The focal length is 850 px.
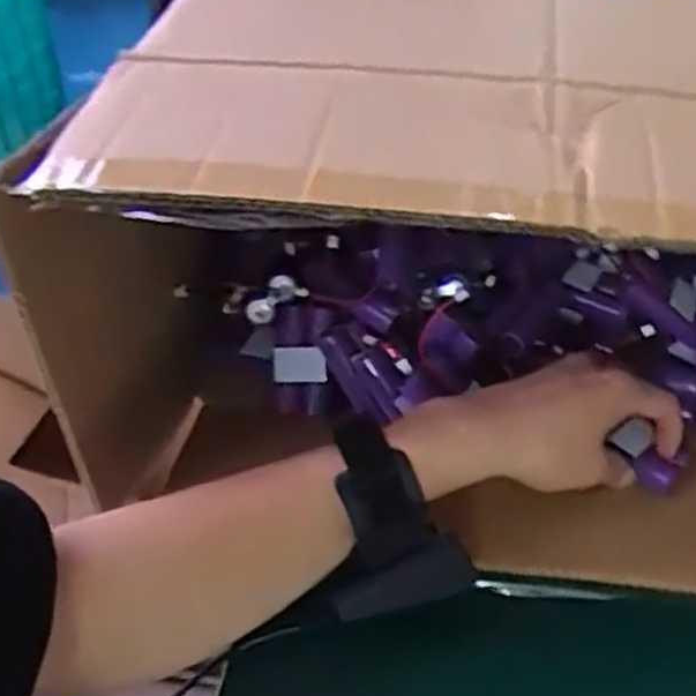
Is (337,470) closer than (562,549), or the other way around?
(337,470)

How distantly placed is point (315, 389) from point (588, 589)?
0.644 ft

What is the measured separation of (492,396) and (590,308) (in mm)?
161

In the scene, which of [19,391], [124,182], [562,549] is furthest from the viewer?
[19,391]

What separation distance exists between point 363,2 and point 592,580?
0.331 meters

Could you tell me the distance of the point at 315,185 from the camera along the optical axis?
0.329 metres

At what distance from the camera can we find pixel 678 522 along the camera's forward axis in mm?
444

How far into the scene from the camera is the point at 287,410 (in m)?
0.520

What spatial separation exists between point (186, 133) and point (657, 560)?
0.324m

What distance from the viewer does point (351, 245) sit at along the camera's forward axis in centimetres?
51.5

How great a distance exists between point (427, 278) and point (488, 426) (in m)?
0.151

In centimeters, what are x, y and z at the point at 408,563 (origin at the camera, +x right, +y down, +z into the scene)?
(2.9, 10.2, 39.2)

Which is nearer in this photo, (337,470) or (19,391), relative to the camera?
(337,470)

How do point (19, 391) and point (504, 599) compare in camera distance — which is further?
point (19, 391)

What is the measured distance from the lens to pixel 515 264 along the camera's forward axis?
52.1 cm

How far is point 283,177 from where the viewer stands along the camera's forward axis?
329 mm

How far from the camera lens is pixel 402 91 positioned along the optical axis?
1.283ft

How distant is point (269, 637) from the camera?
1.331ft

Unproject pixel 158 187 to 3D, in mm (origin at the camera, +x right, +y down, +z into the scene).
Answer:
(-66, -57, 326)

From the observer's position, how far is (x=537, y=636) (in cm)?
40.9

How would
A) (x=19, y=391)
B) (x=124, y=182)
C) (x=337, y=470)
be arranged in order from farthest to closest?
(x=19, y=391) > (x=337, y=470) > (x=124, y=182)

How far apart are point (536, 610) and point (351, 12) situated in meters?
0.331

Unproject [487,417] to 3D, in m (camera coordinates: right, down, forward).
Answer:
(0.068, 0.034, 0.398)
